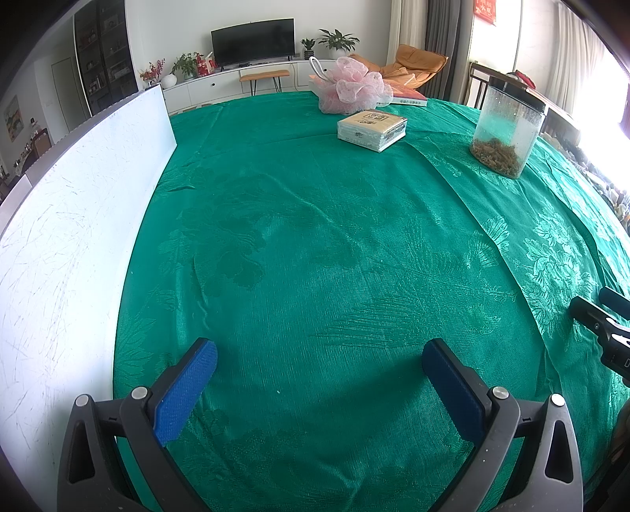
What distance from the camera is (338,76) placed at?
253 mm

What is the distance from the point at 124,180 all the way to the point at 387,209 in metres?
0.214

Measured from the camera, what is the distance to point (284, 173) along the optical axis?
7.88 inches

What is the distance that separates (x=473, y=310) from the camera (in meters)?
0.122

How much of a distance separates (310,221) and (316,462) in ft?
0.469

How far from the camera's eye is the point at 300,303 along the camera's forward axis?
0.127 metres

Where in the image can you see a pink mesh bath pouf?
[350,86]

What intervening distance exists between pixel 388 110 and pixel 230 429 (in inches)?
17.15

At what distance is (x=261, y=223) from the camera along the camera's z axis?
0.534 ft

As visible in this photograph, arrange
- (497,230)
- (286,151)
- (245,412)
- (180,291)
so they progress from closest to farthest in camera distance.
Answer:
(245,412)
(180,291)
(497,230)
(286,151)

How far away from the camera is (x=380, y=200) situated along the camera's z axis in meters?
0.178

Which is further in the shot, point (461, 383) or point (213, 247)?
point (213, 247)

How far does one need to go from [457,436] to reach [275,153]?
267 mm

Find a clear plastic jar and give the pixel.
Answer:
[508,130]

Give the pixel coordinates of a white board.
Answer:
[79,220]

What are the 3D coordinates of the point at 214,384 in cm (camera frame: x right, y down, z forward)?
(-5.0, 5.5, 10.0)

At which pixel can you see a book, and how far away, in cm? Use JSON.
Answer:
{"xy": [407, 98], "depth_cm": 34.7}

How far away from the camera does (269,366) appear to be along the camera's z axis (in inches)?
4.21

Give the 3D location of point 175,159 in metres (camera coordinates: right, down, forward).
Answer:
(-0.174, -0.135, 0.236)

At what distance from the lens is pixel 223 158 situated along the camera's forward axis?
0.734 ft

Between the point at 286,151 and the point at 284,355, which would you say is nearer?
the point at 284,355
